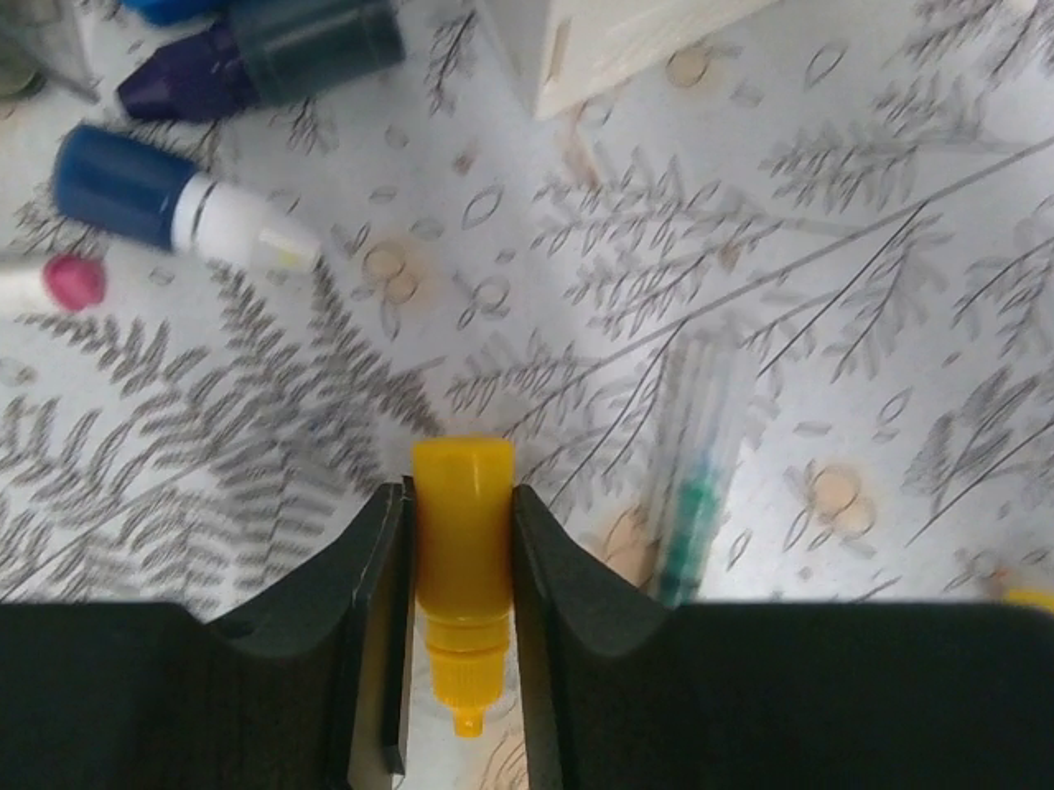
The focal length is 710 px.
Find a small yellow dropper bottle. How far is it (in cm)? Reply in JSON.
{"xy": [461, 560], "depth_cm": 13.1}
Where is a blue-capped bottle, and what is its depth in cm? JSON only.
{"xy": [175, 201], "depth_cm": 13.7}
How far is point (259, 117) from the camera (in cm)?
15.4
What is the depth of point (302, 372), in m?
0.155
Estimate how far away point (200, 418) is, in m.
0.156
